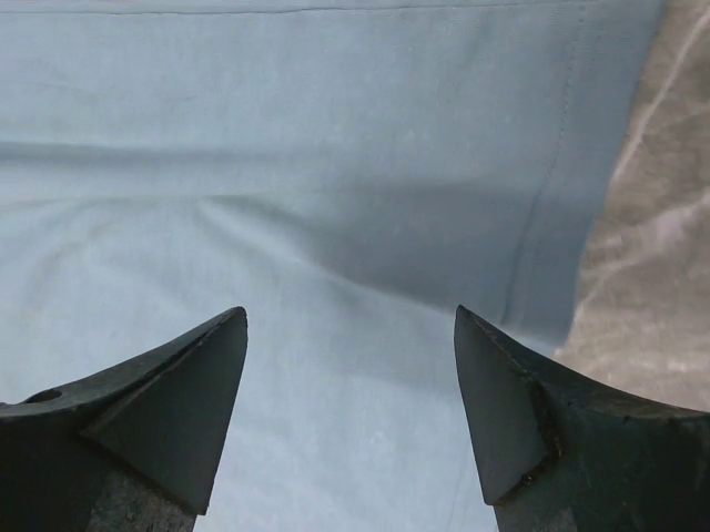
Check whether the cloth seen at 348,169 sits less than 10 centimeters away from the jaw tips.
yes
